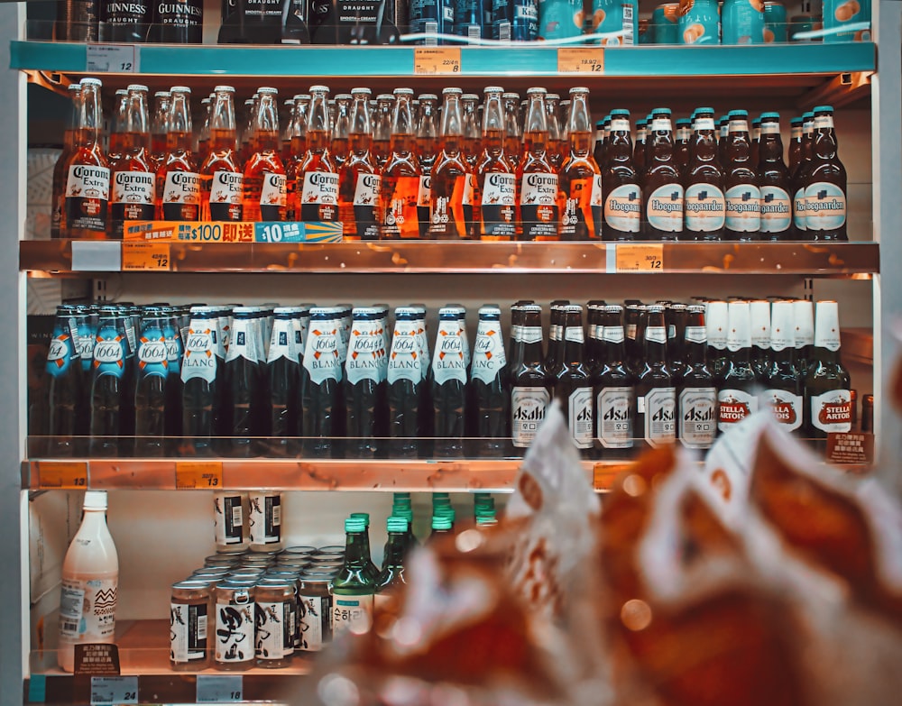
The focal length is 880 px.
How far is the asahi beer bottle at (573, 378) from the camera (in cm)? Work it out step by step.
Endpoints: (577, 304), (577, 447)
Real size ≈ 30.4 cm
Size in the image = 447 − 304 = 143 px
Distance = focal length × real size ÷ size in the image = 880 × 30.4 ÷ 143 = 187.1 cm
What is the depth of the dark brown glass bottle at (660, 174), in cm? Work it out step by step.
Endpoints: (663, 108), (663, 240)
Real size ≈ 28.4 cm
Size in the image = 240 − 108 = 132 px
Distance = focal length × real size ÷ size in the image = 880 × 28.4 ÷ 132 = 189.3 cm
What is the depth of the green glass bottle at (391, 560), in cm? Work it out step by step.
Endpoints: (394, 516), (379, 605)
Real size ≈ 20.8 cm
Size in the image = √((394 − 379)² + (605 − 516)²) = 90 px
Distance = focal length × real size ÷ size in the image = 880 × 20.8 ÷ 90 = 203.4 cm
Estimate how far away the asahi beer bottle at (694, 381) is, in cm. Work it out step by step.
Endpoints: (700, 305), (699, 458)
Real size ≈ 32.5 cm
Size in the image = √((700 − 699)² + (458 − 305)²) = 153 px
Distance = focal length × real size ÷ size in the image = 880 × 32.5 ÷ 153 = 186.9 cm
